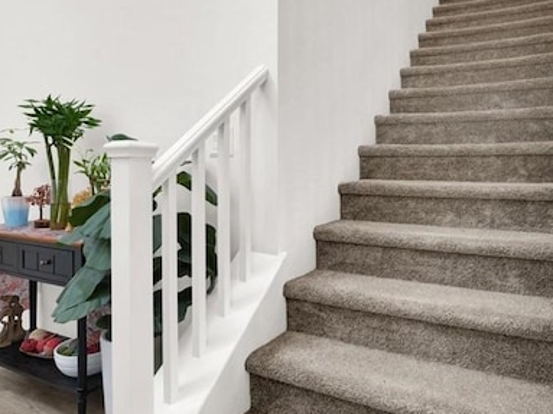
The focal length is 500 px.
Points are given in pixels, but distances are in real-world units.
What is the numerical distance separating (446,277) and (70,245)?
5.09ft

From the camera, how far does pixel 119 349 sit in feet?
4.69

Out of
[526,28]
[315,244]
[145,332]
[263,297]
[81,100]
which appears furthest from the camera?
[526,28]

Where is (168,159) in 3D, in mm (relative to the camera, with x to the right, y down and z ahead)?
(-320, -144, 1508)

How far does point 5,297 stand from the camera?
281 cm

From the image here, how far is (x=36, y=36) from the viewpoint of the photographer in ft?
9.40

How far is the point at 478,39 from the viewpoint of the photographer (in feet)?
11.0

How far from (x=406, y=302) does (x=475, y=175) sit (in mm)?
925

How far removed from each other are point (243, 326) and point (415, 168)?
1257 mm

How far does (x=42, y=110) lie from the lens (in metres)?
2.37

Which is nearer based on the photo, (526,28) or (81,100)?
(81,100)

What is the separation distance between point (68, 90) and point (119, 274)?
1.66 metres

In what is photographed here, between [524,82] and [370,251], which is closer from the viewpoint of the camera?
[370,251]

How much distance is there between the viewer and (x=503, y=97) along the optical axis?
2.60 metres

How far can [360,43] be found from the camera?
2558mm

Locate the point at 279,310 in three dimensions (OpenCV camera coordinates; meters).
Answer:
(0.02, 0.40, 1.92)

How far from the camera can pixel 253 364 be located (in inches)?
67.6

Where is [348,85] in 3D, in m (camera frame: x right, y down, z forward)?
(0.37, -0.61, 2.45)

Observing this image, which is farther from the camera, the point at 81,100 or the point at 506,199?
the point at 81,100

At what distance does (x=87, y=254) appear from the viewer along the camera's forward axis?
67.1 inches

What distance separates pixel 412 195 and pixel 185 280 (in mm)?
1072

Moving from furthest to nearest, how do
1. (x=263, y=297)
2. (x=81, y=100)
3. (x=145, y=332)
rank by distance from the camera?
(x=81, y=100), (x=263, y=297), (x=145, y=332)

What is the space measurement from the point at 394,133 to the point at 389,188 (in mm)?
564
